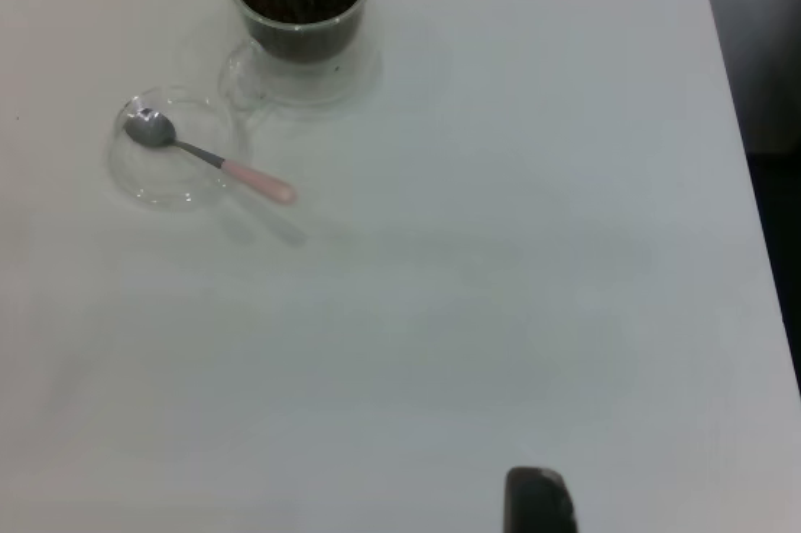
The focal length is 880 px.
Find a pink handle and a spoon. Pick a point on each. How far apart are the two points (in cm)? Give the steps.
Pink handle: at (278, 191), depth: about 53.8 cm
Spoon: at (149, 129), depth: about 55.3 cm
Offset across the image: about 9.1 cm
Depth offset = 55.3 - 53.8 = 1.5 cm
Straight-line distance = sqrt(offset across the image^2 + depth offset^2) = sqrt(9.1^2 + 1.5^2) = 9.2 cm
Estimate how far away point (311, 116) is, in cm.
56.8
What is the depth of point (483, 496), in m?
0.46
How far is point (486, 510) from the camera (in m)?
0.45
